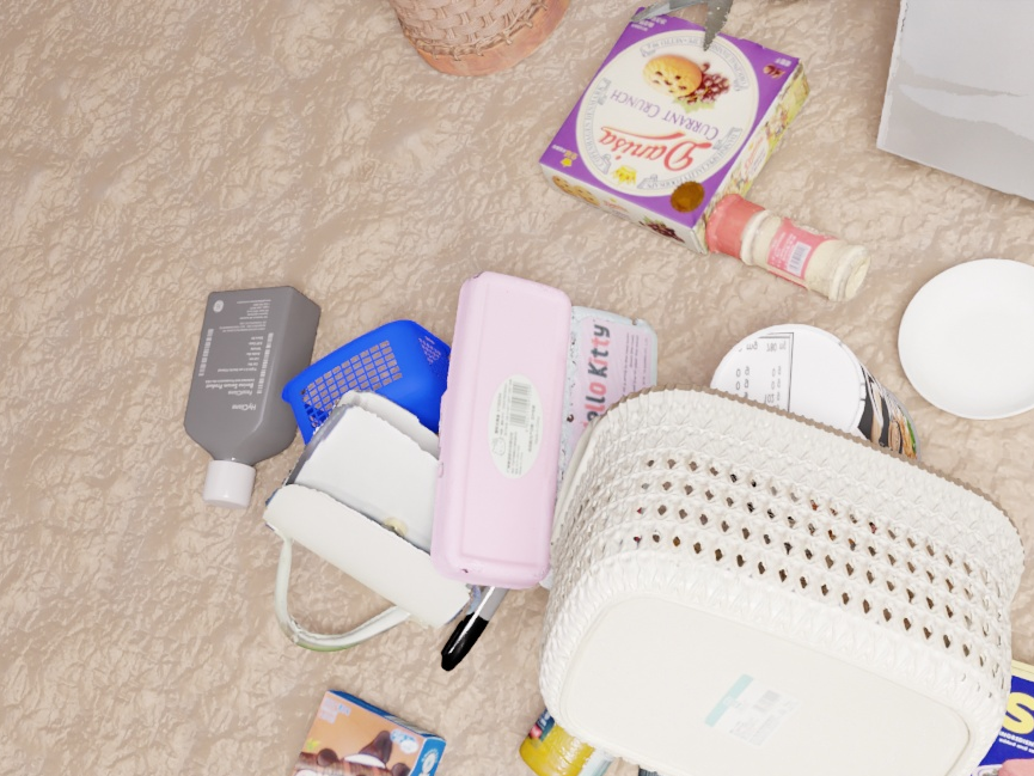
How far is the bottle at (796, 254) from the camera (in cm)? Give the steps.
Edge pixels: (709, 216), (863, 280)
True size ≈ 11.2 cm
Apparent size = sqrt((863 - 709)^2 + (280 - 216)^2) = 167 px
Focal length ≈ 1100 px
Distance = focal length * true size / apparent size = 1100 * 11.2 / 167 = 73.8 cm
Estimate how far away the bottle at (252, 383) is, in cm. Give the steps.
Edge pixels: (270, 287), (226, 507)
True size ≈ 17.8 cm
Apparent size = sqrt((270 - 226)^2 + (507 - 287)^2) = 224 px
Distance = focal length * true size / apparent size = 1100 * 17.8 / 224 = 87.4 cm
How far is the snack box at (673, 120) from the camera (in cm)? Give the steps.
Edge pixels: (733, 35), (618, 214)
True size ≈ 15.5 cm
Apparent size = sqrt((733 - 618)^2 + (214 - 35)^2) = 213 px
Distance = focal length * true size / apparent size = 1100 * 15.5 / 213 = 80.0 cm
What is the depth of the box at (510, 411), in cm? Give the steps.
Edge pixels: (516, 277), (488, 587)
True size ≈ 20.1 cm
Apparent size = sqrt((516 - 488)^2 + (587 - 277)^2) = 311 px
Distance = focal length * true size / apparent size = 1100 * 20.1 / 311 = 71.1 cm
